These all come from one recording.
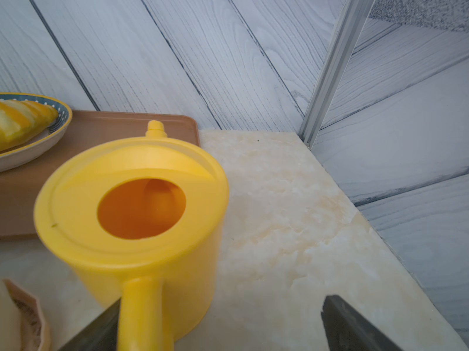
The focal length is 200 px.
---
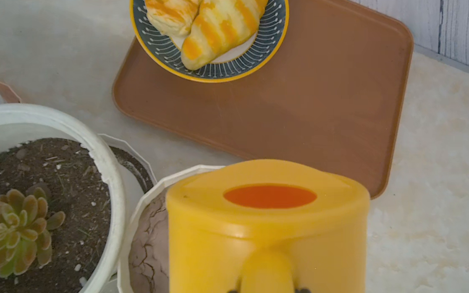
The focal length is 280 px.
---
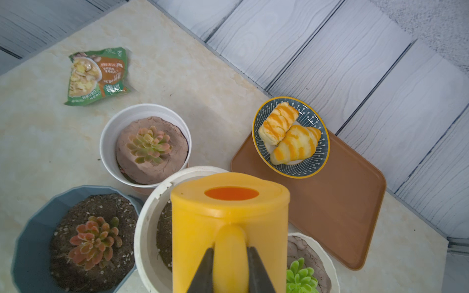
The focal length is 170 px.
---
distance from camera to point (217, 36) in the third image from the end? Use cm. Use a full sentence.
Relative to the camera, point (217, 36) in the third image from the end sits at a depth of 34.4 cm.
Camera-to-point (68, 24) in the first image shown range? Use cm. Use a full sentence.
The depth of point (68, 24) in the first image shown is 29.9 cm.
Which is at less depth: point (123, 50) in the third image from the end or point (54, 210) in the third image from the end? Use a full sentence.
Checking point (123, 50) in the third image from the end against point (54, 210) in the third image from the end, the one with less depth is point (54, 210) in the third image from the end.
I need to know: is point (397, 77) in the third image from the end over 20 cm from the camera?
Yes.
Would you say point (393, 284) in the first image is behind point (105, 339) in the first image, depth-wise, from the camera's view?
Yes.
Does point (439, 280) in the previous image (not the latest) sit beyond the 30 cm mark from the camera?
Yes.
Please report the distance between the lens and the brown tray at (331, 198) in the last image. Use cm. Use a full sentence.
The brown tray at (331, 198) in the last image lies at roughly 39.1 cm from the camera.
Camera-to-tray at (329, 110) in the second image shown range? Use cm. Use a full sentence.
The tray at (329, 110) in the second image shown appears at a camera distance of 38.5 cm.
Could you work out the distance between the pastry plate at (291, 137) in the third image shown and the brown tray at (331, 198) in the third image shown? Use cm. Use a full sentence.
The real-world distance between the pastry plate at (291, 137) in the third image shown and the brown tray at (331, 198) in the third image shown is approximately 17.4 cm.
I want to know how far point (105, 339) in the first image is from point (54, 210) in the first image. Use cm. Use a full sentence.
The Euclidean distance from point (105, 339) in the first image to point (54, 210) in the first image measures 5.4 cm.
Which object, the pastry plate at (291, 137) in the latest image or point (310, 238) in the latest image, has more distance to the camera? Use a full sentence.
Of the pastry plate at (291, 137) in the latest image and point (310, 238) in the latest image, the one sitting further away is the pastry plate at (291, 137) in the latest image.
